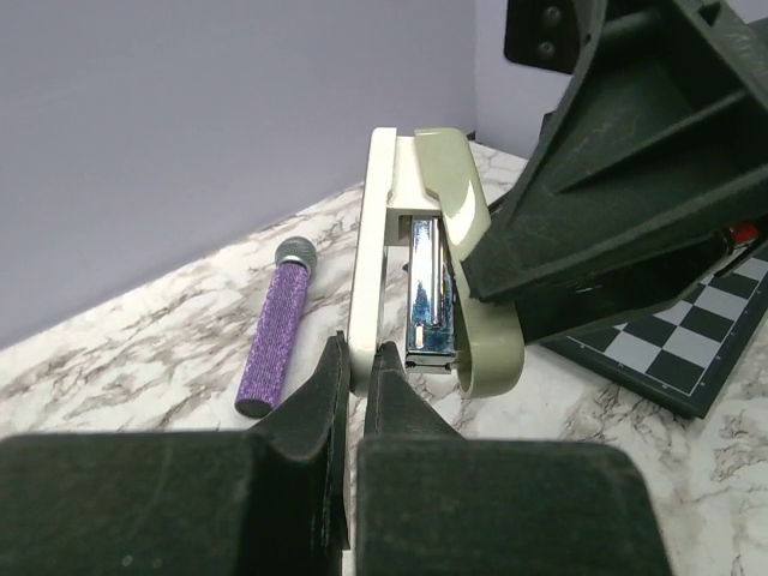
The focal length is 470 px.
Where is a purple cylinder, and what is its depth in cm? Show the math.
Position in the image: (259, 390)
Opposite edges: (256, 334), (293, 345)
Span in the image = √((293 - 256)² + (345 - 334)²) = 39 px
Physical span ≈ 3.7 cm
Distance = focal length × physical span / span in the image = 470 × 3.7 / 39 = 44.6 cm
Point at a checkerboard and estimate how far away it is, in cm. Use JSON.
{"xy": [676, 357], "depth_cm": 39.7}
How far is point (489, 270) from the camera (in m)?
0.12
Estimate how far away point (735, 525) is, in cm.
31.1
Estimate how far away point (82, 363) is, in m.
0.51
